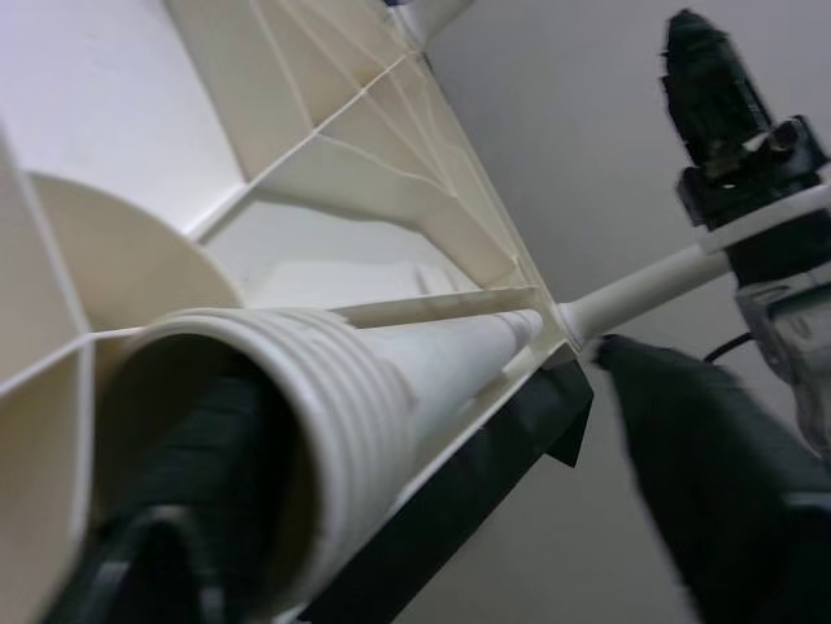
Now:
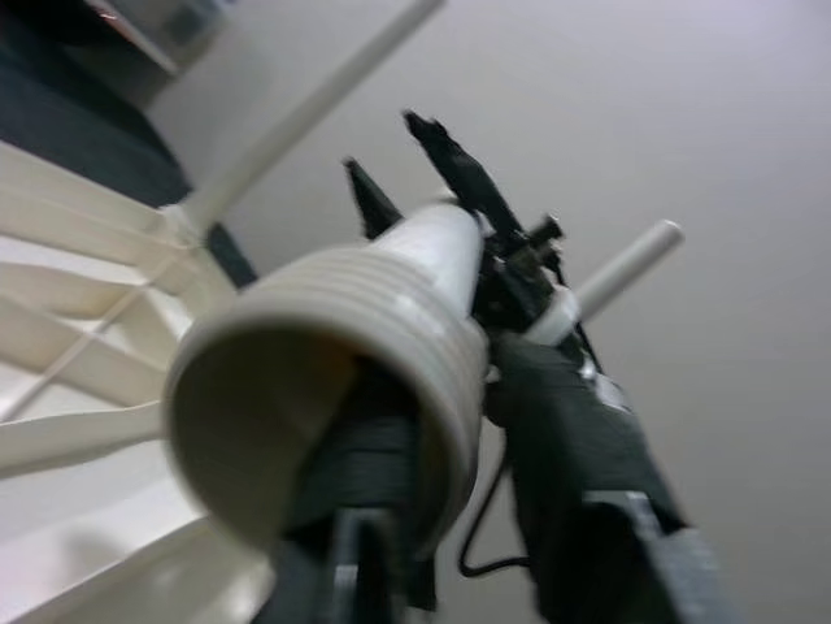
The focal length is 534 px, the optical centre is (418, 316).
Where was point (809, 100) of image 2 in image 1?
out of view
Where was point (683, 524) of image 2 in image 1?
on the gripper
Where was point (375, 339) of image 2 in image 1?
moved
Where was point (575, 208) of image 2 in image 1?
out of view
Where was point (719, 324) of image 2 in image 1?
out of view
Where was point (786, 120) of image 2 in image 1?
out of view
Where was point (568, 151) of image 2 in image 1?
out of view
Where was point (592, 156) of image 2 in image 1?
out of view
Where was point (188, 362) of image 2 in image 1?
on the gripper
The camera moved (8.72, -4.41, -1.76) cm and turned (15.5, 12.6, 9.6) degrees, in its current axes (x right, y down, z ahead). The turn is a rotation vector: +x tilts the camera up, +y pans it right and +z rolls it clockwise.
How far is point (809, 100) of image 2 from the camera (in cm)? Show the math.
Match in image 1: out of view, so can't triangulate
Depth by eye ≈ 68.4 cm
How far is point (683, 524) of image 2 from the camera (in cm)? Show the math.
Match in image 1: it moves with the camera, so can't triangulate
Depth by eye ≈ 6.5 cm
